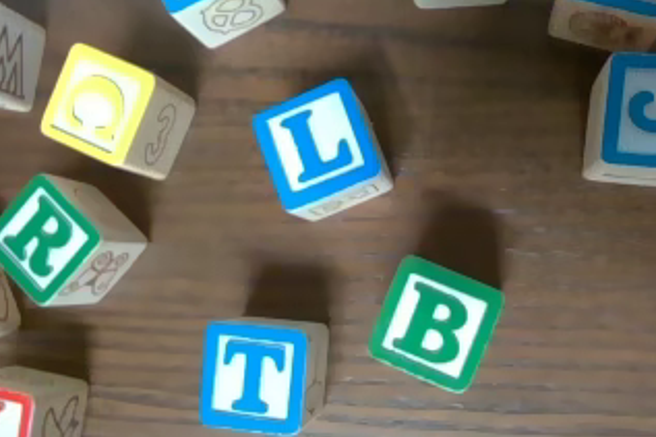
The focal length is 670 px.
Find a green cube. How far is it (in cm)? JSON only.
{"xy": [443, 307], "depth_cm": 18.3}
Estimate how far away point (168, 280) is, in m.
0.23
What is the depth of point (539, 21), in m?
0.21
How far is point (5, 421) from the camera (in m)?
0.20
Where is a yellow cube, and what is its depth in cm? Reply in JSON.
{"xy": [121, 114], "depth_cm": 19.8}
